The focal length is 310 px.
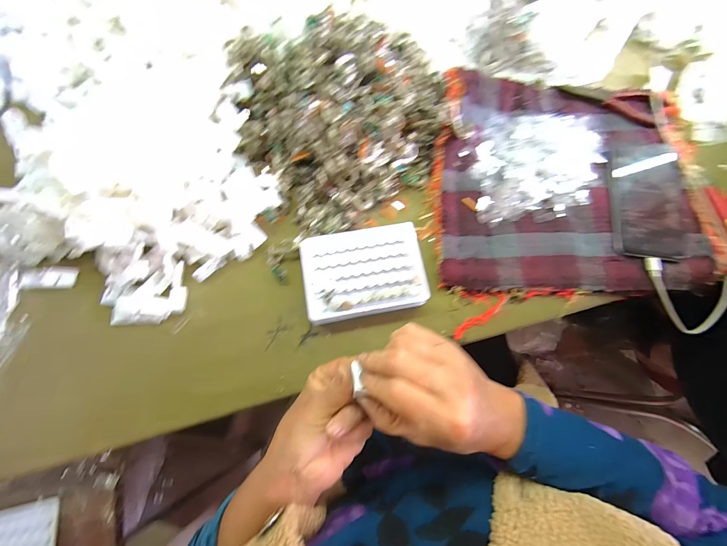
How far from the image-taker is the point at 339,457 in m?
0.259

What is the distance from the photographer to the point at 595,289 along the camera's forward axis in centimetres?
35.5

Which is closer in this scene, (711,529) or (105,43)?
(711,529)

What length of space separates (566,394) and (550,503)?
1.060 meters

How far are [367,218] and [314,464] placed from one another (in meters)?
0.269

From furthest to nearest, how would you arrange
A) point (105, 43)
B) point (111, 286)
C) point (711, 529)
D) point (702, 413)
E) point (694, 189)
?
point (702, 413) > point (105, 43) > point (694, 189) > point (111, 286) > point (711, 529)

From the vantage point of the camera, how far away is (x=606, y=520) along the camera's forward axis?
208 mm

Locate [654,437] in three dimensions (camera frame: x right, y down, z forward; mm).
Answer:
(910, 514, 957)

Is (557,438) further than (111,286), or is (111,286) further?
(111,286)

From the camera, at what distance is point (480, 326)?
349 mm

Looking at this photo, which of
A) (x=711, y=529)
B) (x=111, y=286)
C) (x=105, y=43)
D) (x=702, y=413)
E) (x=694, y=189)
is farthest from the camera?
(x=702, y=413)

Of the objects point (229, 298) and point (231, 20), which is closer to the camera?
point (229, 298)

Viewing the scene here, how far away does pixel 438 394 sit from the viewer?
0.199 m

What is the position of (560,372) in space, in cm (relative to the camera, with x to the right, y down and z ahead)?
(68.3, 34.4, 106.2)

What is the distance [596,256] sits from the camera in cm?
36.1

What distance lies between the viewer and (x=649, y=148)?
1.281ft

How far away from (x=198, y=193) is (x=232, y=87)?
0.489ft

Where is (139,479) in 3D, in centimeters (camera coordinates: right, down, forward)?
(-61.5, 56.5, 83.7)

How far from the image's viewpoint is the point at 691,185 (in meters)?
0.388

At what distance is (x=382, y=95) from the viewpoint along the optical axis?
0.356m

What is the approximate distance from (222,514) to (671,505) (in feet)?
1.182

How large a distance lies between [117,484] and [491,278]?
479mm

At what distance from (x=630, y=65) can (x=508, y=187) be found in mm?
335
